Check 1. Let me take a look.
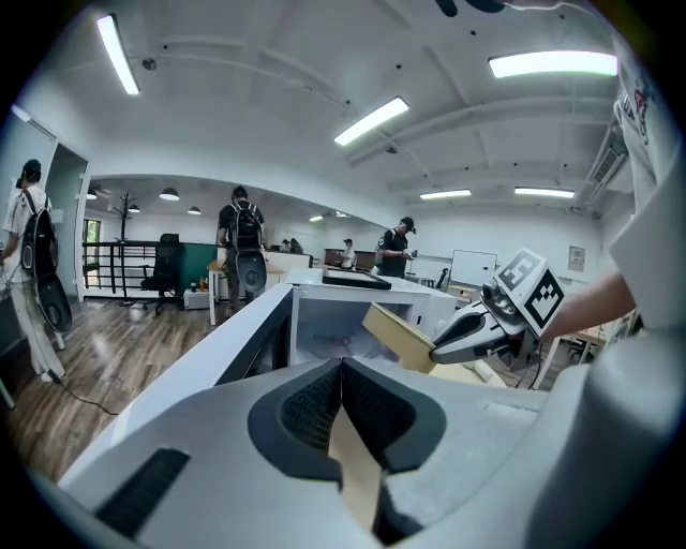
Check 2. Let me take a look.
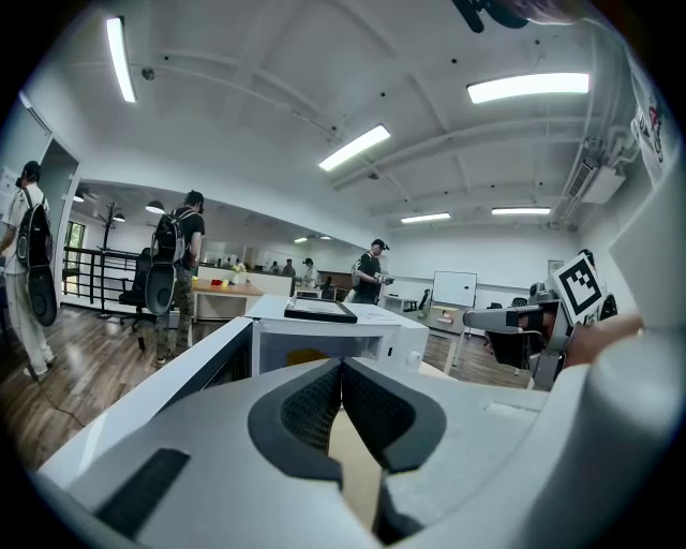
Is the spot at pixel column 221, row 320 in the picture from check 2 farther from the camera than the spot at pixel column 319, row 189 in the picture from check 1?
no
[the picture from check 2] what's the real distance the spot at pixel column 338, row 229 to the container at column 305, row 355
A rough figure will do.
13 ft
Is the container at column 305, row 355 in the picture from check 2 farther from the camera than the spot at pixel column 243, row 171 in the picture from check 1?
no
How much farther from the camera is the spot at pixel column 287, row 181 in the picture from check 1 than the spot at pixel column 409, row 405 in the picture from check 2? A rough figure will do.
9 ft
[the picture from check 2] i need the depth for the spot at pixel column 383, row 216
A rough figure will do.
16 ft
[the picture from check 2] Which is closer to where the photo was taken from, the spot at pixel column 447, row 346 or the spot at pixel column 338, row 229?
the spot at pixel column 447, row 346
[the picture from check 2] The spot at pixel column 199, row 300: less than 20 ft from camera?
yes
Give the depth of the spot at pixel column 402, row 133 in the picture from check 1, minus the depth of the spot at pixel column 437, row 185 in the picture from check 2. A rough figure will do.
-3 ft
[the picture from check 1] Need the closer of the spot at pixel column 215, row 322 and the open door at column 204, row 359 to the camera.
the open door at column 204, row 359
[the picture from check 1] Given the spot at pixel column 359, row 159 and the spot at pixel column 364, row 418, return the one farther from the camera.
the spot at pixel column 359, row 159
